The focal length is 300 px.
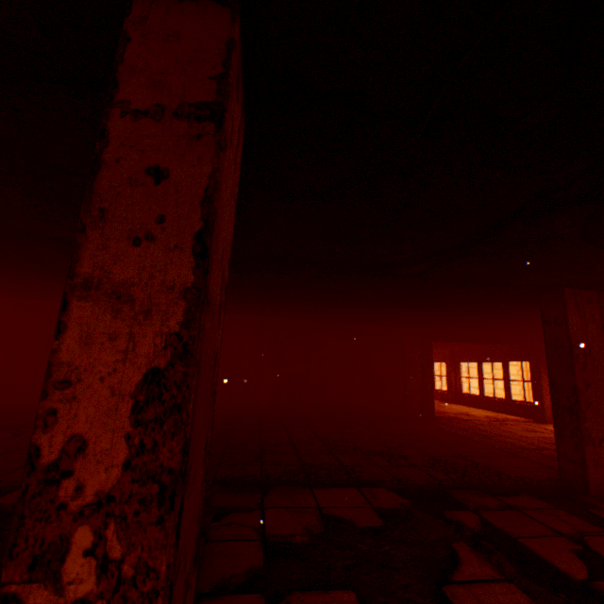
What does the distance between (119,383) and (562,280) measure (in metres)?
5.25

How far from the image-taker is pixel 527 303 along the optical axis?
18.1 ft

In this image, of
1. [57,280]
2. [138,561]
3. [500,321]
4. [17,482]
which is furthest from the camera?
[500,321]

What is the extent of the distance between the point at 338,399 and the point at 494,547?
19.8 feet

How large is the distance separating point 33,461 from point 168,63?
1319mm

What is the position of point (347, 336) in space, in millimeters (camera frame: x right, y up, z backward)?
(1359, -1023, -8969)

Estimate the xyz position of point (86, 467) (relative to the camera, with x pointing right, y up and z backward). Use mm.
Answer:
(-572, -439, -801)

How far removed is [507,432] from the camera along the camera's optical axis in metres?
7.37

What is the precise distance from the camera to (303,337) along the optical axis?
28.8 ft

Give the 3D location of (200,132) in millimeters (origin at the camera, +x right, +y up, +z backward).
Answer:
(-351, 586, -1045)

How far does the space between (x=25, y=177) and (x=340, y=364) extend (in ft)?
25.3

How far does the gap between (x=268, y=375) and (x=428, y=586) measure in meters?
6.60

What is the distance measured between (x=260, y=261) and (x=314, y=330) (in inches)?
200

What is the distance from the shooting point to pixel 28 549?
750 mm

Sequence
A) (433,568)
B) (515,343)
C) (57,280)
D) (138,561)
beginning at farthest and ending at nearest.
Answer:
(515,343) > (57,280) > (433,568) > (138,561)

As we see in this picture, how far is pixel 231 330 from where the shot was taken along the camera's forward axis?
851cm

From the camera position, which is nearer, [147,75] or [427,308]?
[147,75]

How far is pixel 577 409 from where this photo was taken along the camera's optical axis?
4086mm

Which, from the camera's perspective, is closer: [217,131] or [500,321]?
[217,131]

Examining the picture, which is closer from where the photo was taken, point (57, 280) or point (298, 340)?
point (57, 280)

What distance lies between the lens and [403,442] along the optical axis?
5793 millimetres

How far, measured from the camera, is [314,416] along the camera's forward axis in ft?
27.0

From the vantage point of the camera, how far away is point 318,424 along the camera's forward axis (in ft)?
23.5
